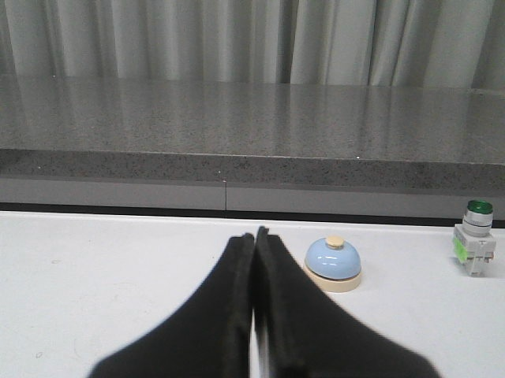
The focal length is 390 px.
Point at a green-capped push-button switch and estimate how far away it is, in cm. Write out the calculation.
Pixel: (475, 248)
Endpoints: (474, 200), (474, 276)
Size in the image = 276 − 200 = 76 px
Physical size ≈ 8.8 cm
Distance = focal length × physical size / size in the image = 390 × 8.8 / 76 = 45.2 cm
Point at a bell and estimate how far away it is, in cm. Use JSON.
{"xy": [333, 264], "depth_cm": 40.7}
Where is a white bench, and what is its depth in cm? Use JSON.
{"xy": [95, 275], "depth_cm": 42.9}
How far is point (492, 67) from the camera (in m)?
1.096
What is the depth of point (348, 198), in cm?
54.1
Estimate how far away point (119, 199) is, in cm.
55.9
